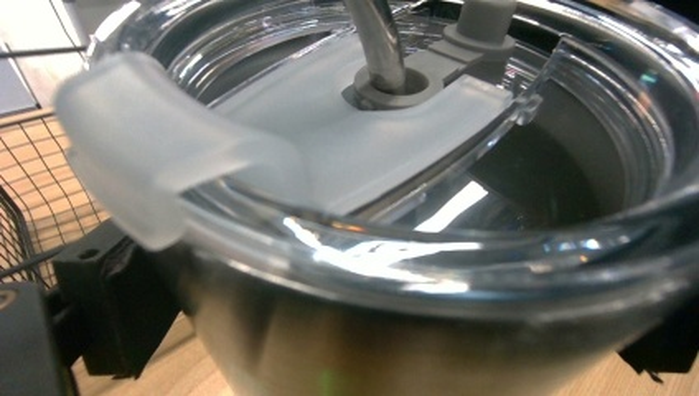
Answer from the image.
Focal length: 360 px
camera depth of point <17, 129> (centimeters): 37
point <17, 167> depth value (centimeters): 33
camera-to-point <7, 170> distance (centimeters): 32
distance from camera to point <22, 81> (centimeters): 147
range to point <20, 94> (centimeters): 144
